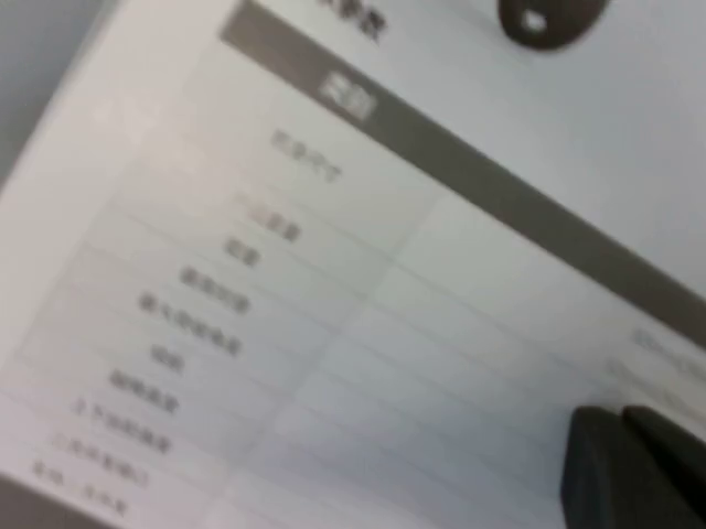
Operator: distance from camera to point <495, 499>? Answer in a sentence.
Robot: Seen from the camera, point <495, 499> lies at a depth of 126 millimetres.
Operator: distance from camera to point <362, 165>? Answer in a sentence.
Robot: Seen from the camera, point <362, 165> lies at a depth of 111 millimetres.
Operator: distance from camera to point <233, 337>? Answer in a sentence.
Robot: Seen from the camera, point <233, 337> lies at a depth of 117 millimetres.
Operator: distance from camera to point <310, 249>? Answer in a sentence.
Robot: Seen from the camera, point <310, 249> lies at a depth of 114 millimetres.
